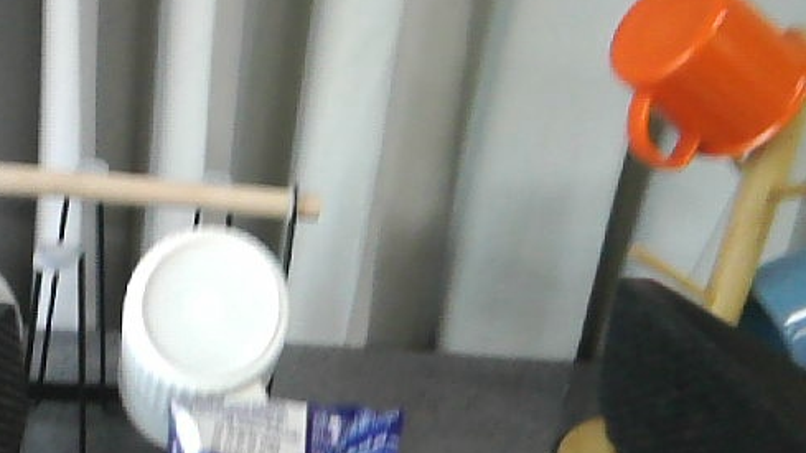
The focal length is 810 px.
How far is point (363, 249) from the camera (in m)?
0.607
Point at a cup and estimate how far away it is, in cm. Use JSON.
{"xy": [704, 61], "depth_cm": 39.7}
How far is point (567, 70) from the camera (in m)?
0.560
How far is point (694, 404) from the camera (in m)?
0.083
